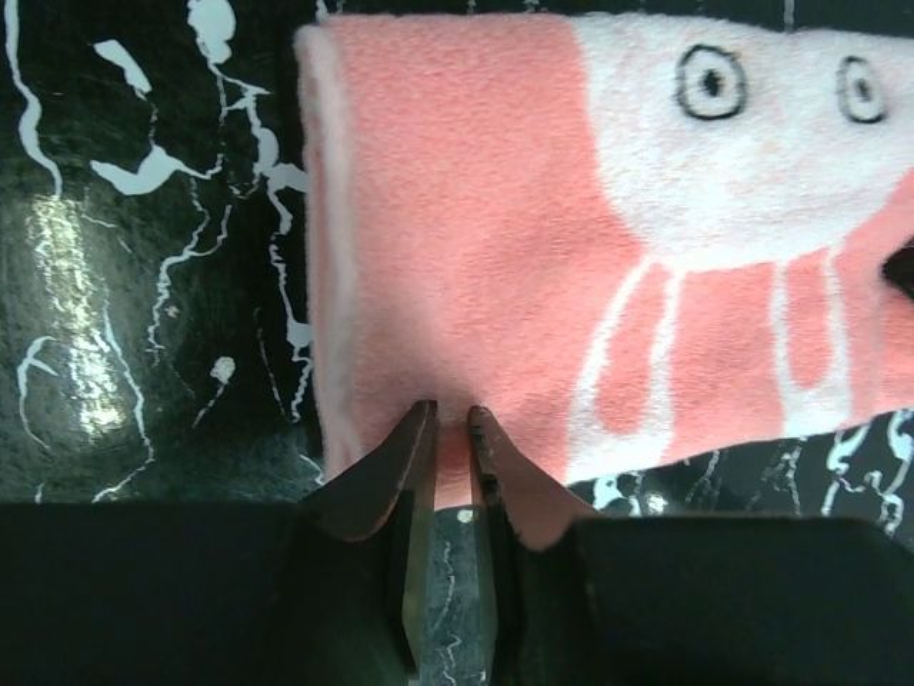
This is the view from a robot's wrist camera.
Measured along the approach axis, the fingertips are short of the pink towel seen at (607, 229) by 3.2cm.
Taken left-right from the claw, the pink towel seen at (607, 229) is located 3.9cm right.
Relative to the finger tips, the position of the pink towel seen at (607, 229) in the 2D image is higher.
